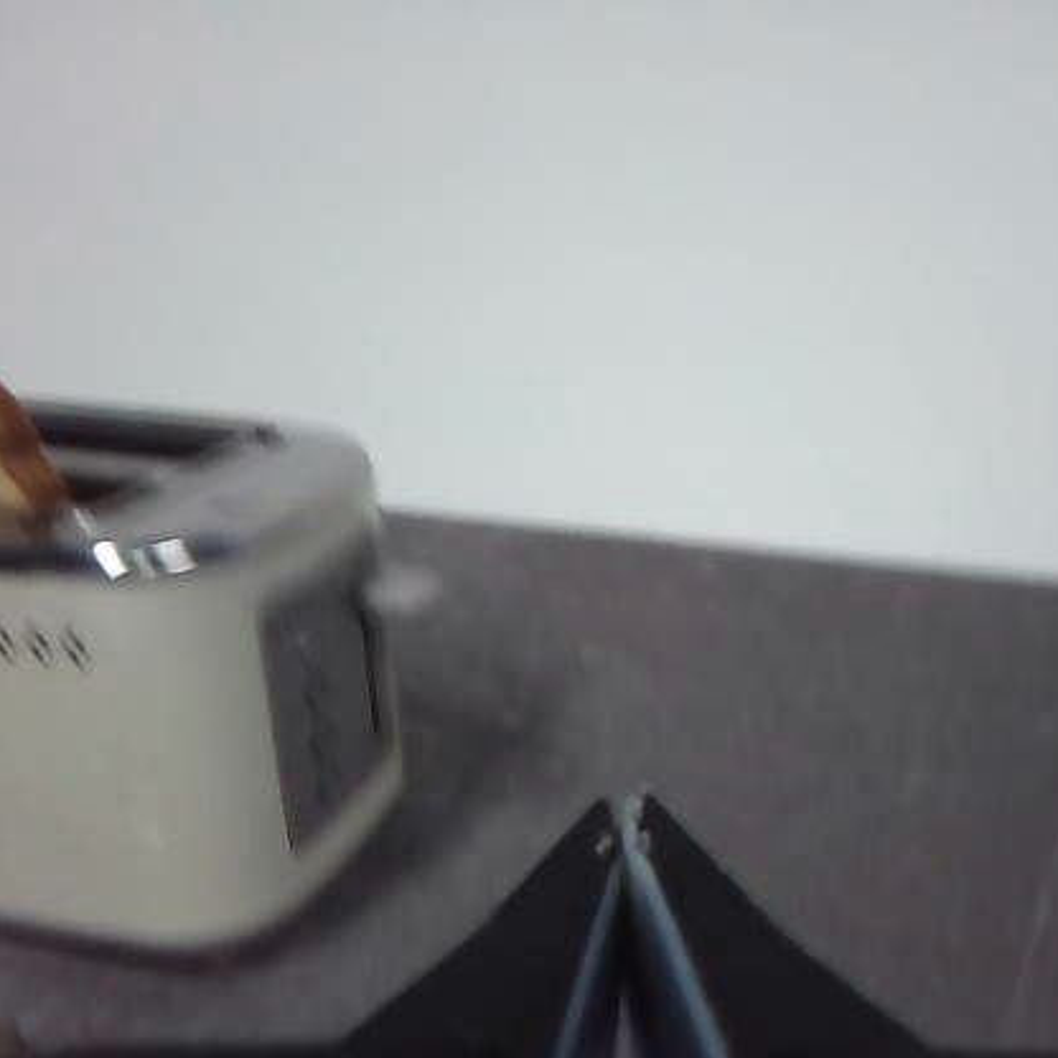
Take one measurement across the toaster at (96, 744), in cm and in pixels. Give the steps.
Actual size ≈ 21.5 cm
Endpoints: (96, 408), (96, 937)
Size in the image = 937 - 408 = 529 px
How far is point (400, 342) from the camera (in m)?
0.83
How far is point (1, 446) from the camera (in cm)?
39.0
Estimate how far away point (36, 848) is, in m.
0.42
